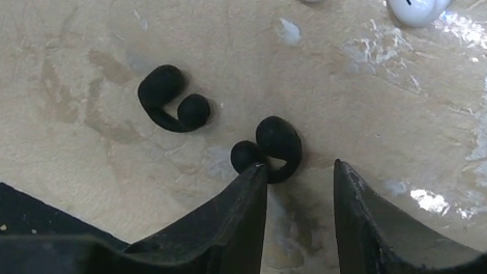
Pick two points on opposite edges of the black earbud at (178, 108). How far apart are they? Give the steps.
True size: about 2.6 cm
Edge pixels: (147, 75), (196, 128)
Size in the image = sqrt((196 - 147)^2 + (128 - 75)^2) = 72 px
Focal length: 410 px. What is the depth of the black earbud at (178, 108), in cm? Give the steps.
Distance = focal length * true size / size in the image = 410 * 2.6 / 72 = 14.8 cm
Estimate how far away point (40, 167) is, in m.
0.171
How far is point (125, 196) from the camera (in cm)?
16.9
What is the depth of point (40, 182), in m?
0.172
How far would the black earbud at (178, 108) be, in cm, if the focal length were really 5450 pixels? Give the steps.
Distance = focal length * true size / size in the image = 5450 * 2.6 / 72 = 196.8 cm
